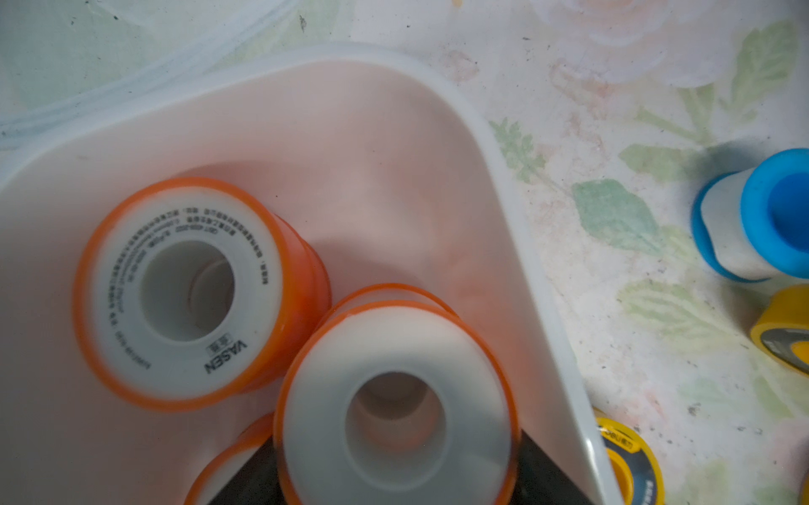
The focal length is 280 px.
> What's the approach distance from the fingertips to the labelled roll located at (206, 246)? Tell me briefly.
The labelled roll located at (206, 246) is 0.024 meters ahead.
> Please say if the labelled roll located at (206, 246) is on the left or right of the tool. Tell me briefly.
Left, I think.
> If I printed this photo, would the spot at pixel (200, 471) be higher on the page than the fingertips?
No.
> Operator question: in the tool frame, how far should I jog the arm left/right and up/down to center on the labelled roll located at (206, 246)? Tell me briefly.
You'd move 0.062 meters to the left and 0.052 meters up.
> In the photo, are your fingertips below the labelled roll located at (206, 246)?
Yes.
